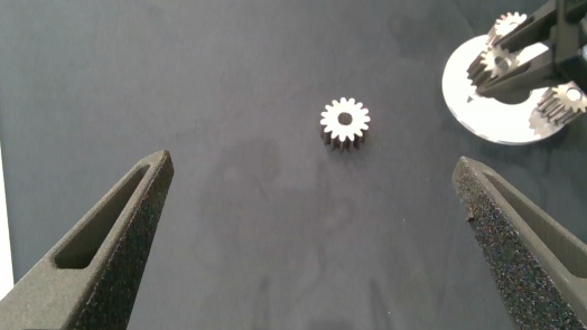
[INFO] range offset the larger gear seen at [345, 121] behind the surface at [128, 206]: 0.31 m
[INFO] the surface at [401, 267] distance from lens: 0.35 m
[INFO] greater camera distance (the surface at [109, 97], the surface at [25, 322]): the surface at [109, 97]
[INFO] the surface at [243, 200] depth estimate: 0.38 m
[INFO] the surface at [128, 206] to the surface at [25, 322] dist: 0.03 m
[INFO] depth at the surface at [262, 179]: 0.39 m
